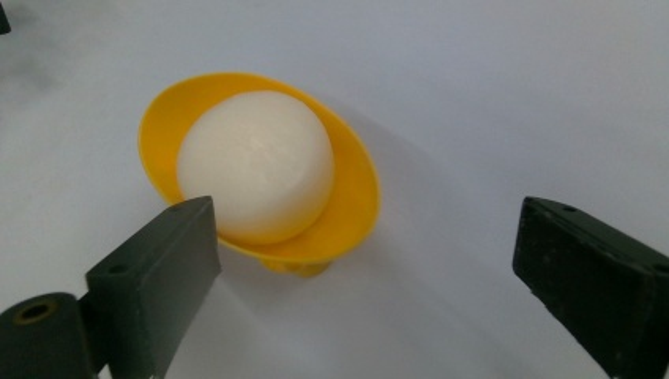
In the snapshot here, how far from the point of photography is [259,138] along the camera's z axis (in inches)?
5.82

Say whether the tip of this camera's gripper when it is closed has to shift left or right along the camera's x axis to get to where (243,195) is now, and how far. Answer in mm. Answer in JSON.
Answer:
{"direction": "left", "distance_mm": 46}

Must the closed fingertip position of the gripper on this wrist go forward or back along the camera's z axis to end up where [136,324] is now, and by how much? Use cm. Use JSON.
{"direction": "back", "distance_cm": 5.1}

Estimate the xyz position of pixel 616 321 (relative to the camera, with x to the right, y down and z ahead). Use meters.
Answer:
(0.055, 0.026, 0.066)

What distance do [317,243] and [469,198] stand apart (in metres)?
0.086

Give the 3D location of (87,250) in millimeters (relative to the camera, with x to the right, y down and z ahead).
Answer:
(-147, 37, 204)

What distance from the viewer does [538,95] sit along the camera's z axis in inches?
8.01

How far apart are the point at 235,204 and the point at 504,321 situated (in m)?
0.130

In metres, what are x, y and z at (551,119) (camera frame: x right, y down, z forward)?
(0.125, -0.040, 0.195)

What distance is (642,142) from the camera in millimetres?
181

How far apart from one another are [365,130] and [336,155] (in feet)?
0.173

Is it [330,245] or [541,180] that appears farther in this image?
[541,180]

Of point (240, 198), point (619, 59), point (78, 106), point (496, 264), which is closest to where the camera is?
point (240, 198)

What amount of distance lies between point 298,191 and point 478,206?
0.097 meters

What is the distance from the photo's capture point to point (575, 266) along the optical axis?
7.5cm

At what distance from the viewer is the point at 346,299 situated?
169 mm

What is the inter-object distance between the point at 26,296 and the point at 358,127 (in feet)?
0.715

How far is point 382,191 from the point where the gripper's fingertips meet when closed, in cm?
8.2

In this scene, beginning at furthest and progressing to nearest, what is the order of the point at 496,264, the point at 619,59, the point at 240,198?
the point at 619,59 → the point at 496,264 → the point at 240,198

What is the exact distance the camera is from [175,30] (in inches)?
11.23

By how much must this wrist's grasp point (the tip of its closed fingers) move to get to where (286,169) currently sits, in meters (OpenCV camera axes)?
(-0.029, -0.015, 0.033)

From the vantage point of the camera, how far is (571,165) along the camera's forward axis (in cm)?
18.1

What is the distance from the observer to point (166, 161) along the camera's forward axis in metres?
0.168

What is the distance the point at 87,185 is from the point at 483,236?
245 millimetres

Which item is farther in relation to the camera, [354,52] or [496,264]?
[354,52]

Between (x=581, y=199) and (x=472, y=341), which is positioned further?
(x=581, y=199)

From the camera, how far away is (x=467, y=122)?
0.665 feet
